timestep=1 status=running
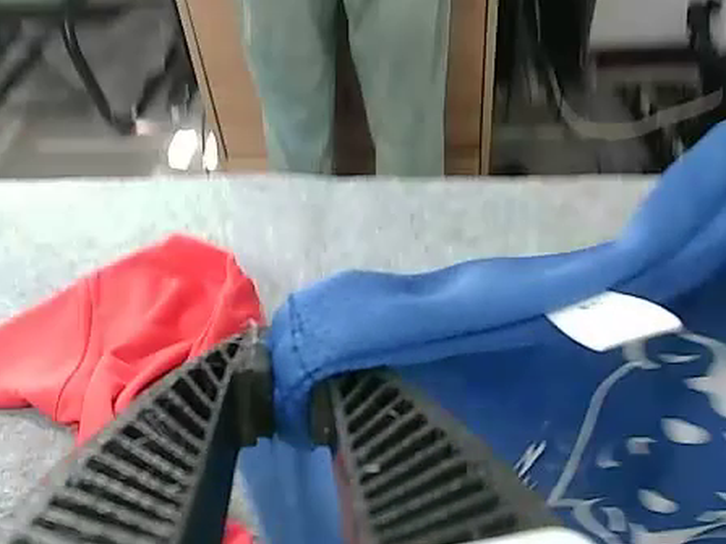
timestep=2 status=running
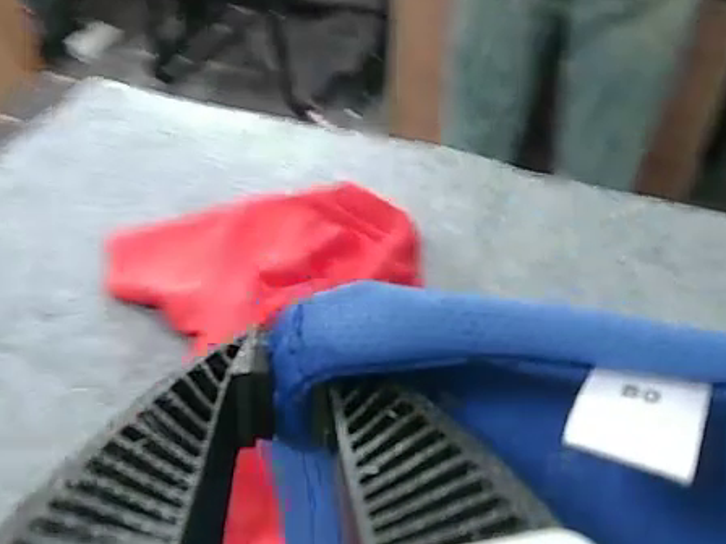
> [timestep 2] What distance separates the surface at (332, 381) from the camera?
11.9 centimetres
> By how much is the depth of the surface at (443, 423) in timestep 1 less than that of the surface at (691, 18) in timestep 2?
87.9 centimetres
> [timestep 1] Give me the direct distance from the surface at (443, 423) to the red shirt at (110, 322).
47.3 centimetres
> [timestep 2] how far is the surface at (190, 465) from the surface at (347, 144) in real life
52.7 centimetres
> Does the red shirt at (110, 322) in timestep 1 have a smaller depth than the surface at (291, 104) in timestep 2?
yes
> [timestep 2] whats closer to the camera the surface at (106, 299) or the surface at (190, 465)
the surface at (190, 465)
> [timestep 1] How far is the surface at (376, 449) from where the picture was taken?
9.9 centimetres
